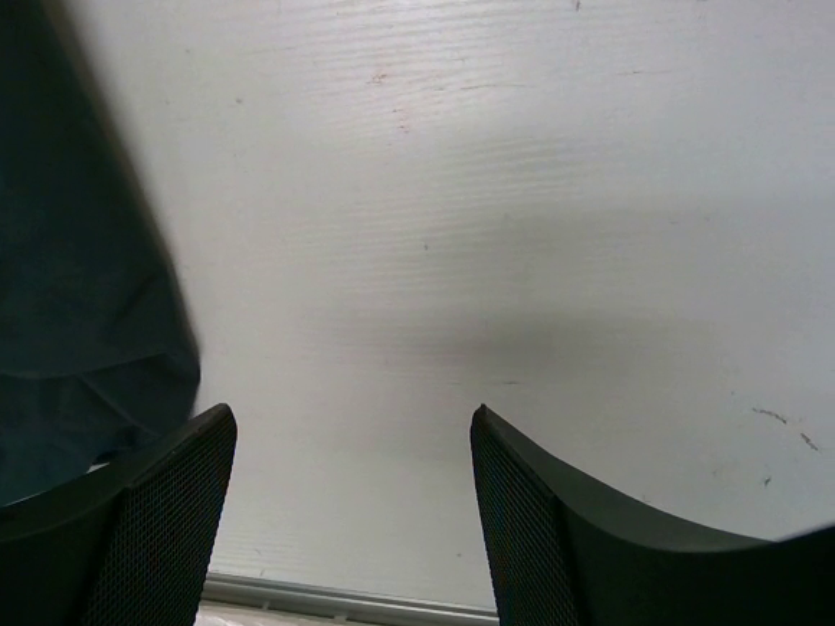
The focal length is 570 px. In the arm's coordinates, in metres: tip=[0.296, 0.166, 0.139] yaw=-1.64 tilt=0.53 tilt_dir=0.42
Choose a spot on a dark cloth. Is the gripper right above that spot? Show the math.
Dark cloth: at (55, 363)
Where the gripper would land: (435, 279)
Offset right in the image ≈ -0.204 m
Offset up in the image ≈ -0.056 m
Image right, in the arm's axes = (cos(yaw), sin(yaw)) = (cos(-1.64), sin(-1.64)) = (-0.069, -0.998)
Image up, in the arm's axes = (-sin(yaw), cos(yaw)) = (0.998, -0.069)
Move = offset right * image right + offset up * image up = -0.204 * (-0.069, -0.998) + (-0.056) * (0.998, -0.069) = (-0.042, 0.207) m
Goal = tip + move = (0.296, 0.166) + (-0.042, 0.207) = (0.254, 0.373) m
Distance to move = sqrt((-0.042)^2 + 0.207^2) = 0.211 m
Lined up (within 0.02 m)? 0.211 >= 0.02, so no
